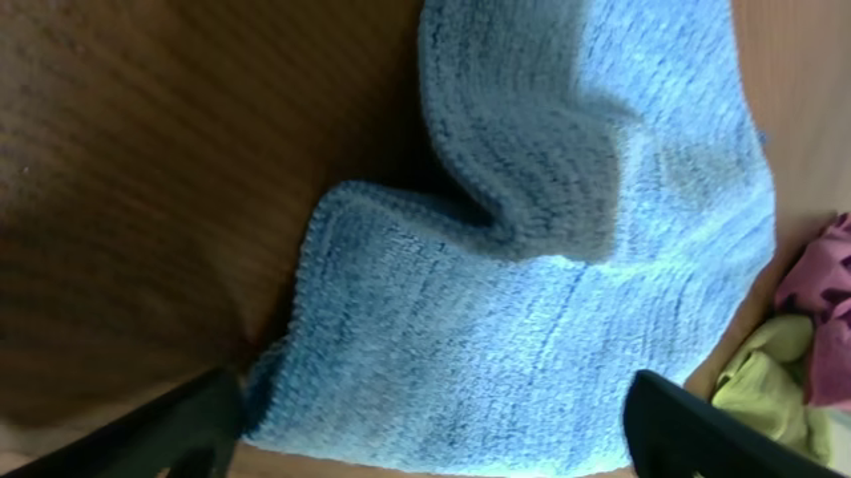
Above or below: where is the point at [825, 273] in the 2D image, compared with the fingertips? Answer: Above.
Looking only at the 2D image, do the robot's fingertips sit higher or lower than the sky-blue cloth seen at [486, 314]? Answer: Lower.
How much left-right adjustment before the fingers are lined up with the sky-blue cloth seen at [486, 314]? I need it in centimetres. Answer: Right: 2.0 cm.
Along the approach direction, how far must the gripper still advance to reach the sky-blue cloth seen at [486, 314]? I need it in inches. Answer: 2.0 in.
